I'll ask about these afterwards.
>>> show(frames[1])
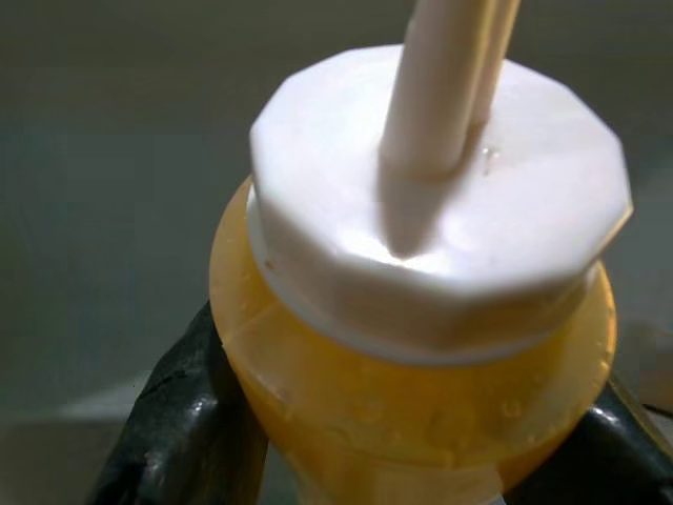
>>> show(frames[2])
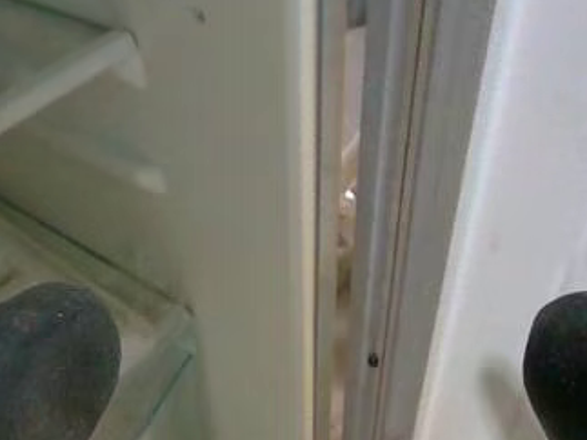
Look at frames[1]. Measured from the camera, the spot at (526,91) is 60 millimetres away.
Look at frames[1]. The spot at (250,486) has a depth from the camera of 72 millimetres.
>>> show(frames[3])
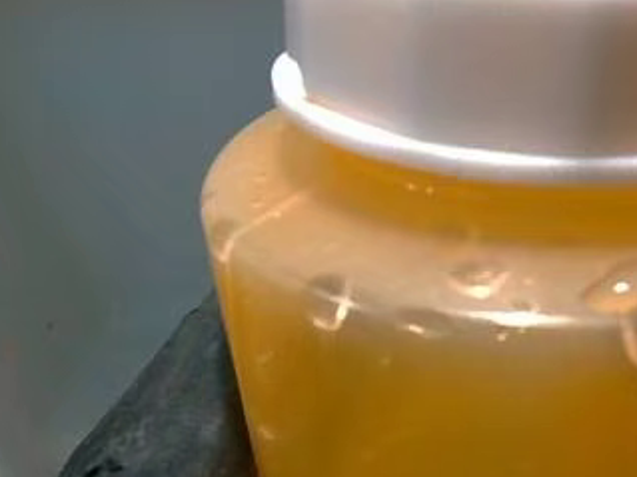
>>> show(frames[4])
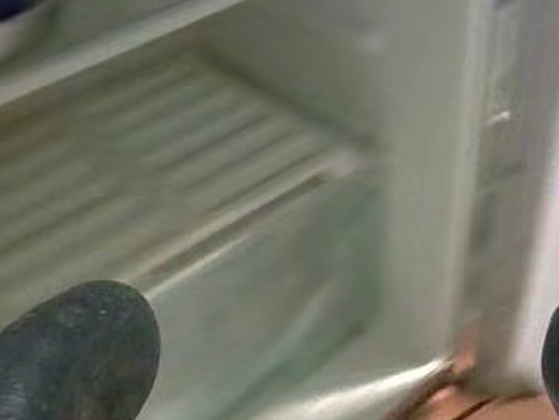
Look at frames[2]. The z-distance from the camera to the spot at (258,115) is 319 millimetres.
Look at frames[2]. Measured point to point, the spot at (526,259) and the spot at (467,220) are 30 millimetres apart.
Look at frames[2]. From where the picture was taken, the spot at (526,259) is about 292 millimetres away.
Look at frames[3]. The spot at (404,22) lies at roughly 54 millimetres from the camera.
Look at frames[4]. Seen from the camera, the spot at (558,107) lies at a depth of 482 millimetres.
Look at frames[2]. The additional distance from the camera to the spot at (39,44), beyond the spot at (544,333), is 262 millimetres.
